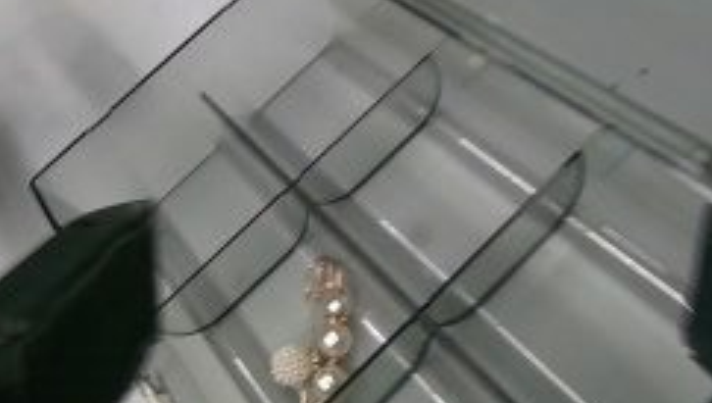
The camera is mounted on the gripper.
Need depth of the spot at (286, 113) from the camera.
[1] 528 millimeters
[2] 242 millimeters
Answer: 2
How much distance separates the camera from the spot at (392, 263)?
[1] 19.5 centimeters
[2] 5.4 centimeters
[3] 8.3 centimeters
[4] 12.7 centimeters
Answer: 1
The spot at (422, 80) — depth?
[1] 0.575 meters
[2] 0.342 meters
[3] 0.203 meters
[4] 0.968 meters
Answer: 3
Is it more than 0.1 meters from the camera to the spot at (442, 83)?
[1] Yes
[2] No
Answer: 1
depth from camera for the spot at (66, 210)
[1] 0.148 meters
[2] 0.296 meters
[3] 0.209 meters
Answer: 3
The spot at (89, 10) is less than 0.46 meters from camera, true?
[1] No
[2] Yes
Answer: 2
